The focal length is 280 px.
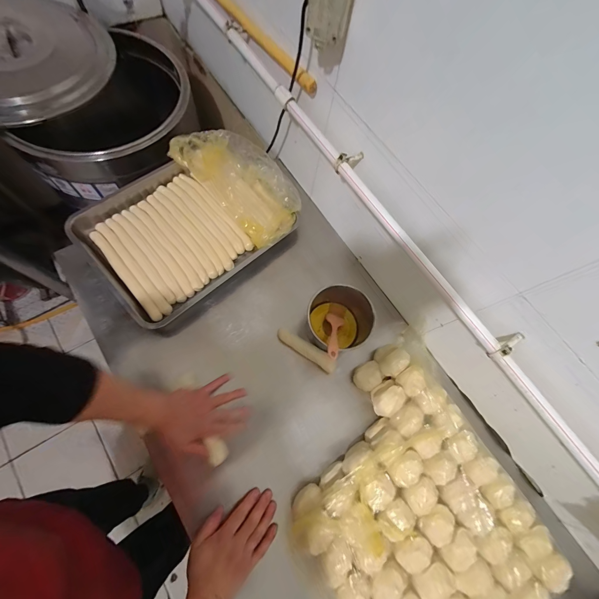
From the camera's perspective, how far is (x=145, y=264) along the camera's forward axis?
0.665m

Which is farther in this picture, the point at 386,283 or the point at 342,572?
the point at 386,283

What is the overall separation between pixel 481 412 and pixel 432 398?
16.2 cm

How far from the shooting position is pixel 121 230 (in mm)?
682

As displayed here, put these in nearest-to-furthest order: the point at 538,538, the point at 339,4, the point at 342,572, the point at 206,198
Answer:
the point at 339,4 < the point at 342,572 < the point at 538,538 < the point at 206,198

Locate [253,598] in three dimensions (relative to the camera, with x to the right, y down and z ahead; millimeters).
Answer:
(-178, 1151, 1084)

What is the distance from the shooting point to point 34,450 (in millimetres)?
1148

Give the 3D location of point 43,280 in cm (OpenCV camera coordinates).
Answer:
(-100.6, -7.4, 110.5)

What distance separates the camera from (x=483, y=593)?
0.443m

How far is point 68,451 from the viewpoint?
117.5 centimetres

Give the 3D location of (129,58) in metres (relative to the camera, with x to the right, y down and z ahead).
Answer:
(-0.505, -0.718, 0.837)

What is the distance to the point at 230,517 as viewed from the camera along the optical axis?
0.491 metres

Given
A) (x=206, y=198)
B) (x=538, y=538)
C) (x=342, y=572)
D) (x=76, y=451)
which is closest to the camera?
(x=342, y=572)

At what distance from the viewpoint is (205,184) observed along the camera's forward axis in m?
0.713

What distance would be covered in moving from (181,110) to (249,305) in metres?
0.570

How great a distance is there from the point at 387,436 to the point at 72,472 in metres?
1.357

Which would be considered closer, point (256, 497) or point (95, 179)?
point (256, 497)

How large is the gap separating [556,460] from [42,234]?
2.160 meters

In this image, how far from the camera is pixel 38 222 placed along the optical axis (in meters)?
1.406

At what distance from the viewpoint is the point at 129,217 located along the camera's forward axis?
68.4 cm

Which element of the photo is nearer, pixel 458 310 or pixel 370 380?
pixel 458 310

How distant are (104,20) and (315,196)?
1050 mm

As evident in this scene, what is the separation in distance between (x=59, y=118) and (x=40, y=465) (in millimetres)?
1280
